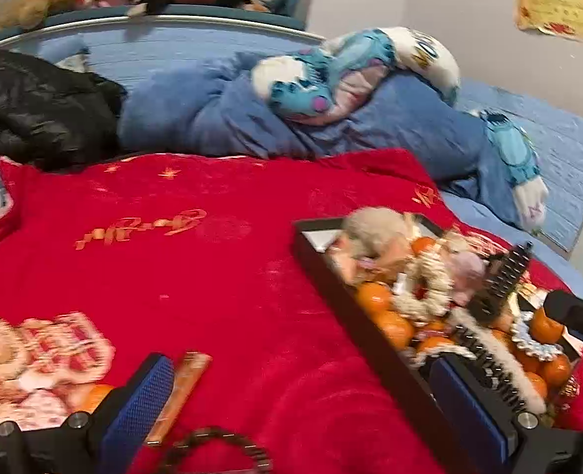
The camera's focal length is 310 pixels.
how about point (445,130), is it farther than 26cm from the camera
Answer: Yep
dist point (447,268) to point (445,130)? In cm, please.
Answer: 50.1cm
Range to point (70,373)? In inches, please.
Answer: 6.7in
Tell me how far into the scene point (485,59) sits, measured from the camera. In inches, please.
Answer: 31.9in
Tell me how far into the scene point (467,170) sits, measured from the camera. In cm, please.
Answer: 69.6cm
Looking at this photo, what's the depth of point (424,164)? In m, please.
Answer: 0.661m
